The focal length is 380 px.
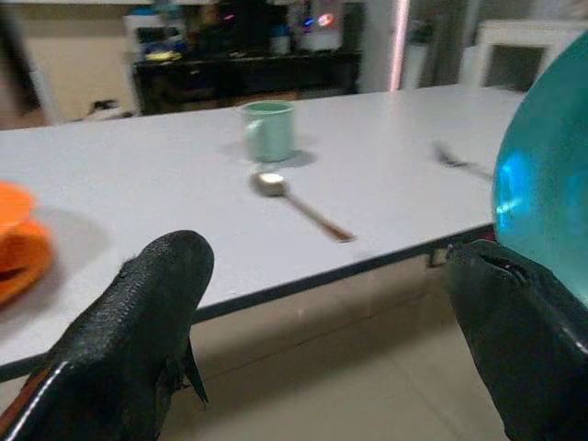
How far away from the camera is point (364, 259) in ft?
1.102

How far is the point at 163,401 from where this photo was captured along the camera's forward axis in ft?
0.233

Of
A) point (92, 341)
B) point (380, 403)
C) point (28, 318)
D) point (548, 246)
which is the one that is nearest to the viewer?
point (92, 341)

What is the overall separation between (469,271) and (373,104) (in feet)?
2.933

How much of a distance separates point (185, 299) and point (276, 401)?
933 millimetres

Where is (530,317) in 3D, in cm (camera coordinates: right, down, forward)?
(4.2, 1.7, 6.7)

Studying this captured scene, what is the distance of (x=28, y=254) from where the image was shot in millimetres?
320

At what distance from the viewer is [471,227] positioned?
0.385 m

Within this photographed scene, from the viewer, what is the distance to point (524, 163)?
0.212m

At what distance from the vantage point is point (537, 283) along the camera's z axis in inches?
2.77

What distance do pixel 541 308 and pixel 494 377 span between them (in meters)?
0.021

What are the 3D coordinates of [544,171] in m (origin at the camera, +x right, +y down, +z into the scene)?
(0.138, -0.028, 0.208)

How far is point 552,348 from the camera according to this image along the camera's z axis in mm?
63

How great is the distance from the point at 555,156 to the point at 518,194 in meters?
0.028

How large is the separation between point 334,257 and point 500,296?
26.3cm

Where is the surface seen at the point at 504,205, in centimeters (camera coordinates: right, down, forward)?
(11.9, -0.9, 21.4)

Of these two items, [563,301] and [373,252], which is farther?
[373,252]

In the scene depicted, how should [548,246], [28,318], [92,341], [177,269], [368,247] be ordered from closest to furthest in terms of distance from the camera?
[92,341]
[177,269]
[548,246]
[28,318]
[368,247]

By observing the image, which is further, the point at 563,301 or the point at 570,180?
the point at 570,180

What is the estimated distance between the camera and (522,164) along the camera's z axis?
8.35 inches

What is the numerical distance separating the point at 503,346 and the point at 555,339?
1.4cm

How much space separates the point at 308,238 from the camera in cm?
36.8
